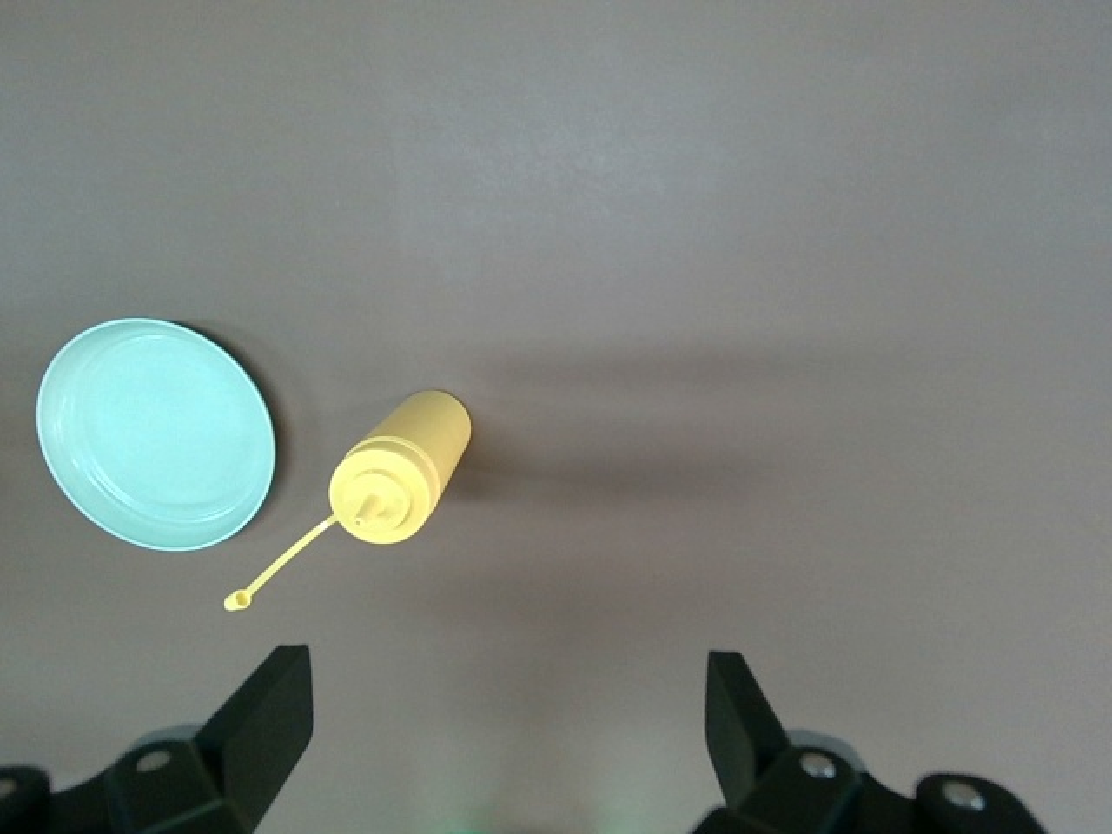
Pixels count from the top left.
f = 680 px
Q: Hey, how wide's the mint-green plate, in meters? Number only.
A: 0.199
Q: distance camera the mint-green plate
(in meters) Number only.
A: 0.566
